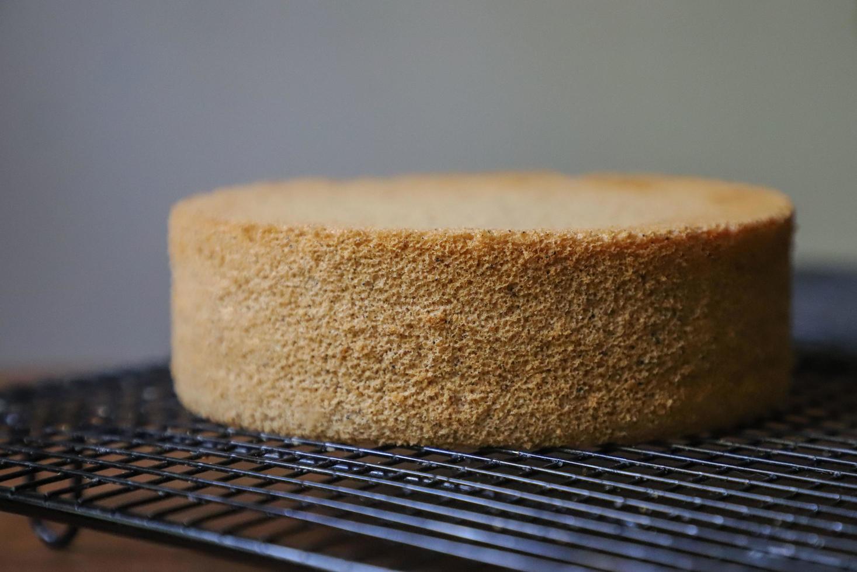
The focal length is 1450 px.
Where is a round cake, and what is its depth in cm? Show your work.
Pixel: (482, 306)
Opposite edges: (174, 310), (787, 306)
Apparent size = sqrt((787 - 174)^2 + (310 - 306)^2) = 613 px
Real size ≈ 18.8 cm
Distance from the camera = focal length * real size / apparent size = 1450 * 18.8 / 613 = 44.5 cm
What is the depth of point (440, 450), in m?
0.438
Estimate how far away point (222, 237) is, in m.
0.461
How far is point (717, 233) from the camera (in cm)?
44.6
